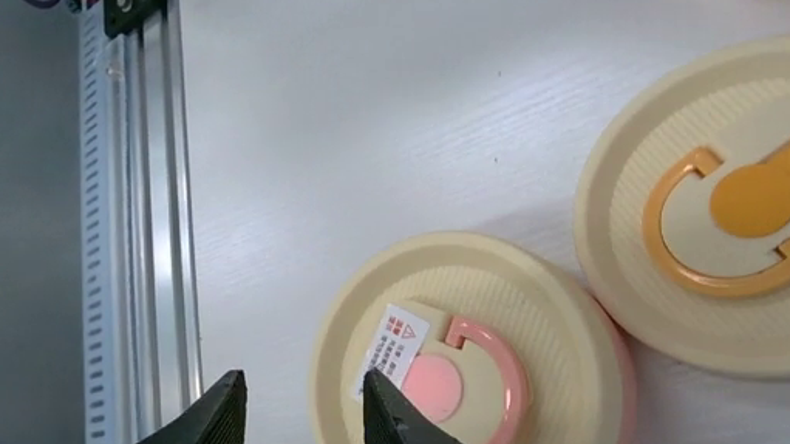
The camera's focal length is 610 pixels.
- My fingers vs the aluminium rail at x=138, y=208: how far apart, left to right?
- left 12.7 centimetres
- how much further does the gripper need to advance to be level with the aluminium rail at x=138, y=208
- 26.5 centimetres
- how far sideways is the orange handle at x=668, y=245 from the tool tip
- right 12.9 centimetres
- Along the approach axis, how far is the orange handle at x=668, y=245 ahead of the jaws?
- 7.3 centimetres
